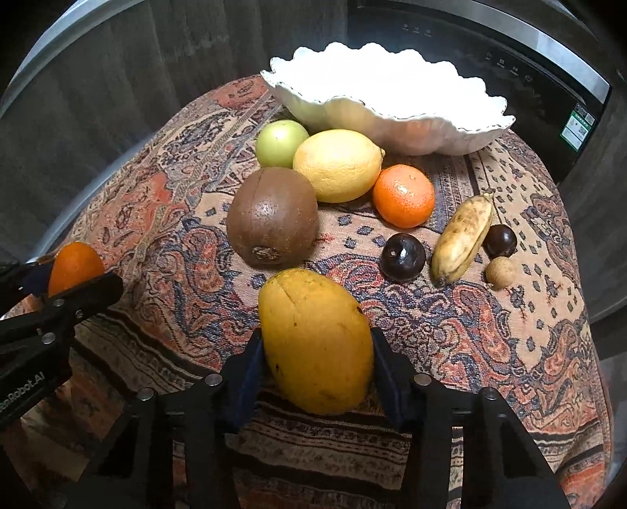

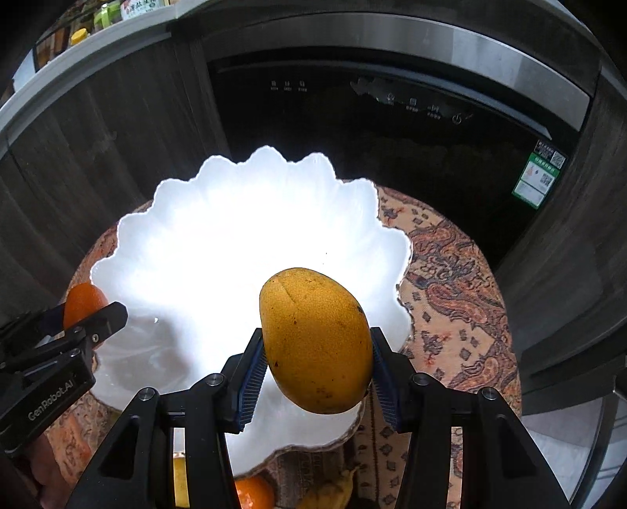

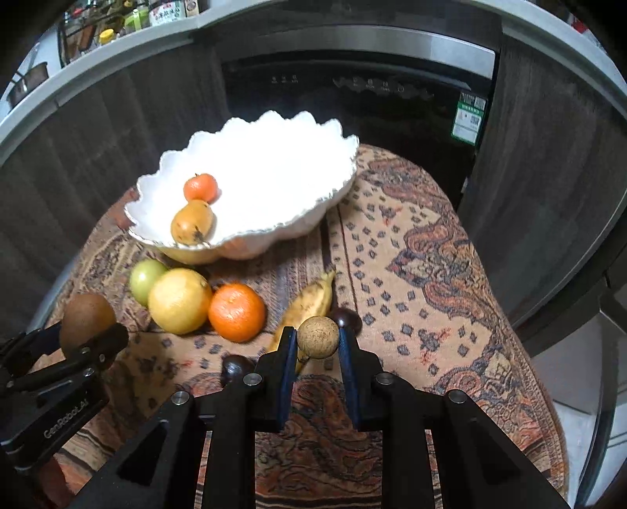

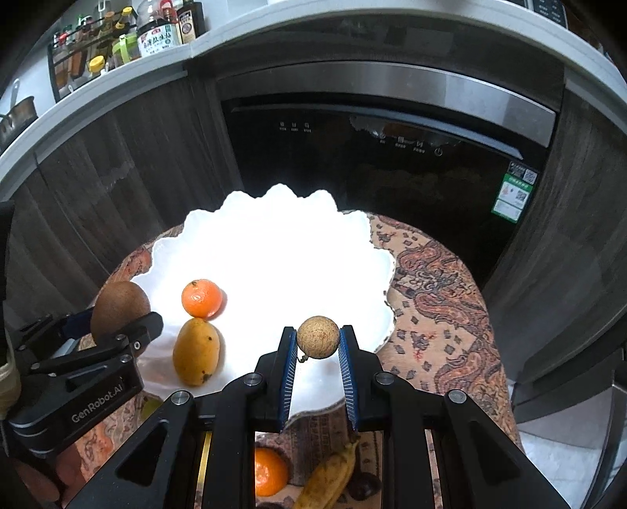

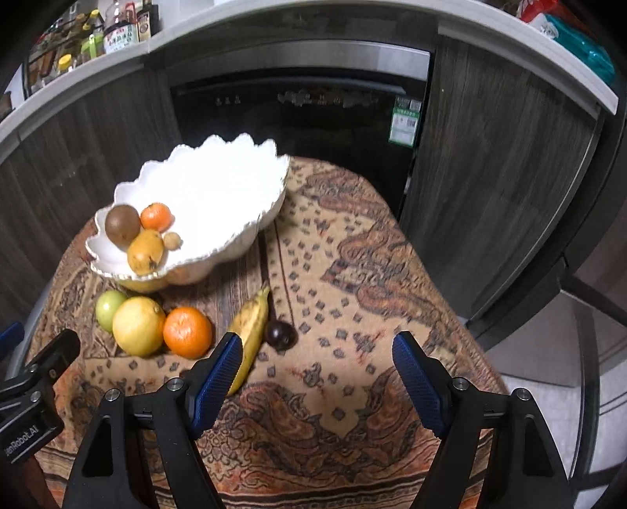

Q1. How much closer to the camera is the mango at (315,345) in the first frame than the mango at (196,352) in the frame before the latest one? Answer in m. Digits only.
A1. 0.105

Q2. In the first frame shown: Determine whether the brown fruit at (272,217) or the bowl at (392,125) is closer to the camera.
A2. brown fruit

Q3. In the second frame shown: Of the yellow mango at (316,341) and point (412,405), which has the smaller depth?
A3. point (412,405)

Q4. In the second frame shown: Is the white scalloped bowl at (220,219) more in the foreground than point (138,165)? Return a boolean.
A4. true

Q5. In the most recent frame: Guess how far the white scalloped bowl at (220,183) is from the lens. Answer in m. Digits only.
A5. 0.333

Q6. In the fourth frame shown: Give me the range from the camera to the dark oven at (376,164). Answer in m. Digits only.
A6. 0.343

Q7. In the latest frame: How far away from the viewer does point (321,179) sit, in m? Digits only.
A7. 0.356

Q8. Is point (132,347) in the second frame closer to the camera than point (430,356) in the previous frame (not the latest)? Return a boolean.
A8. true

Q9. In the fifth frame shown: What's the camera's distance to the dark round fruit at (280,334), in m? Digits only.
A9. 0.184

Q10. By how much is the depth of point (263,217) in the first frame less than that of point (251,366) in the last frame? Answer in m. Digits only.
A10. 0.067

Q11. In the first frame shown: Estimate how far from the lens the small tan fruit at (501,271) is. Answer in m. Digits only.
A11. 0.128

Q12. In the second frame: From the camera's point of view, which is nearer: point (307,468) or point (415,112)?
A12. point (307,468)

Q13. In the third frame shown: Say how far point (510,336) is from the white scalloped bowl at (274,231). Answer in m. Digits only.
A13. 0.259

